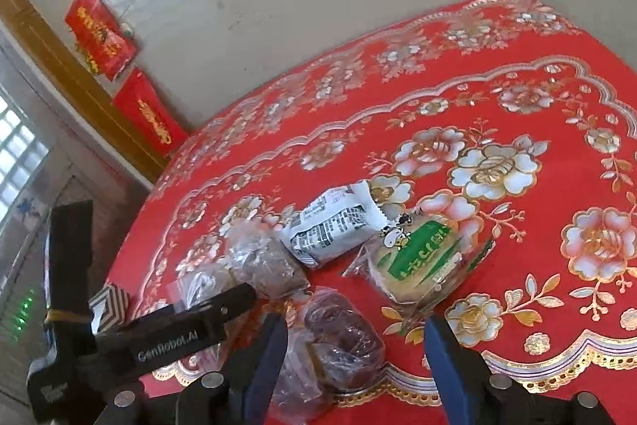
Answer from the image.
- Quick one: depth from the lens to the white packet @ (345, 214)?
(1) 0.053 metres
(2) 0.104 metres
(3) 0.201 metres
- (3)
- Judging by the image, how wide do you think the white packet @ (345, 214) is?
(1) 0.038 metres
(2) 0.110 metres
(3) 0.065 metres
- (3)
